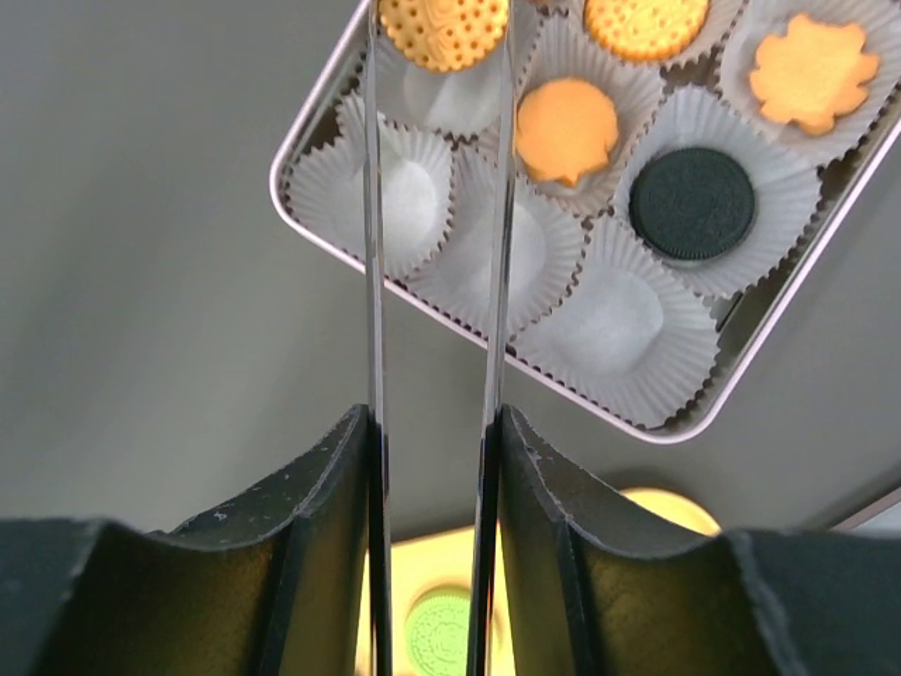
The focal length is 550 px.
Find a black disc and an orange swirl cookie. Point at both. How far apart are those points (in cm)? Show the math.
Black disc: pixel (693, 203), depth ≈ 22.0 cm
Orange swirl cookie: pixel (811, 73), depth ≈ 21.0 cm
Gap across the image ≈ 6.3 cm
Depth gap = 22.0 - 21.0 = 1.0 cm
Straight-line distance = √(gap across the image² + depth gap²) = √(6.3² + 1.0²) = 6.4 cm
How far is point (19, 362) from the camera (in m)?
0.280
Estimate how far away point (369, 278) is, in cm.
23.1
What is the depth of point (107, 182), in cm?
27.2
